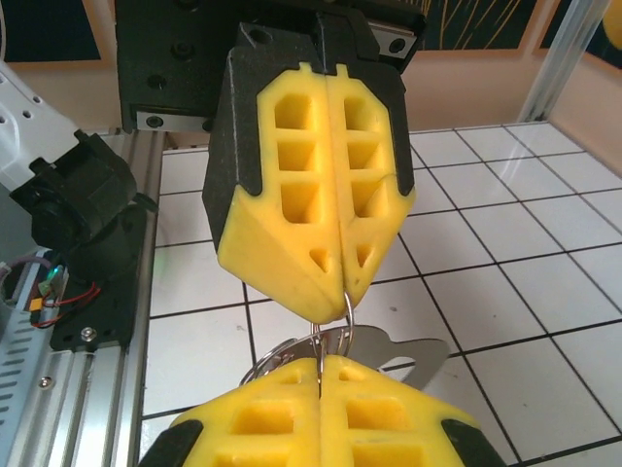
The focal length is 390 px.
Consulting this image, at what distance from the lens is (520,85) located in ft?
2.449

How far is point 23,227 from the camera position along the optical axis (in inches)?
18.47

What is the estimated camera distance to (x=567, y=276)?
17.81 inches

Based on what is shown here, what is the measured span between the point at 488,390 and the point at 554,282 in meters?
0.178

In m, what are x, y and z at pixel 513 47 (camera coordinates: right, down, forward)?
(0.367, -0.344, 0.687)

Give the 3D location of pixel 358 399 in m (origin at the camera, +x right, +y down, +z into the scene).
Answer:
(0.009, 0.030, 0.070)

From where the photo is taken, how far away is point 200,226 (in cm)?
48.4

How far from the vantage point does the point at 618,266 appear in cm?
46.9

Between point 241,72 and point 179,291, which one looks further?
point 179,291

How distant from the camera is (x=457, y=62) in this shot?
0.684 m

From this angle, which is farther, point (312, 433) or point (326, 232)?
point (326, 232)

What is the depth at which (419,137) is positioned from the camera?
0.664 meters

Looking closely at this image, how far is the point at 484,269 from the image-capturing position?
455 millimetres

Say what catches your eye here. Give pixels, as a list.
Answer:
- wire ring (351,316)

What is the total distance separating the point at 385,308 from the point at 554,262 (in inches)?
9.15

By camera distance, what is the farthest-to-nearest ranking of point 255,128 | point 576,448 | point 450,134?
1. point 450,134
2. point 576,448
3. point 255,128

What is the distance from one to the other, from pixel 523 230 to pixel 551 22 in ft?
1.402

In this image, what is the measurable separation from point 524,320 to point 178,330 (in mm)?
360
